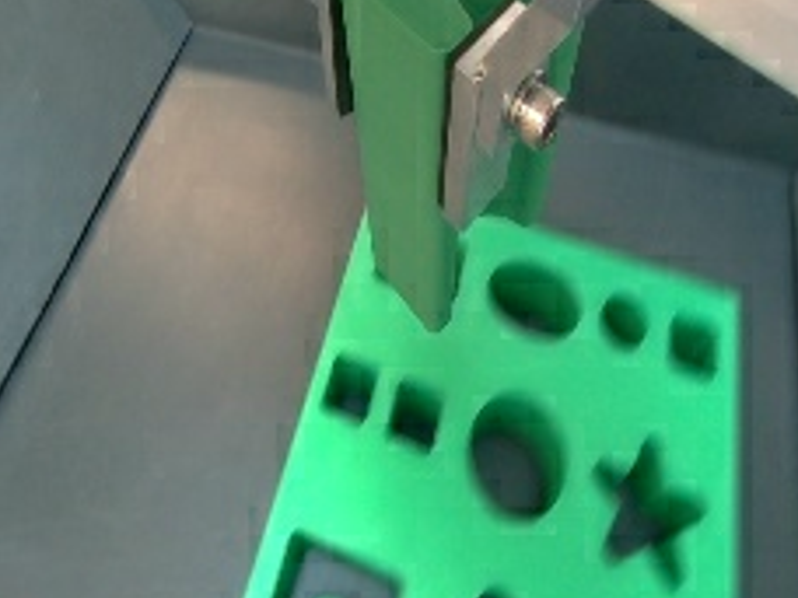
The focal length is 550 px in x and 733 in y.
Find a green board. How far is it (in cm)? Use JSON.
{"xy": [523, 494], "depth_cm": 33.1}
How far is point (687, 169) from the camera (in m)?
0.421
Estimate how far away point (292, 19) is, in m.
0.470
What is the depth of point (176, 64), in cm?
48.7
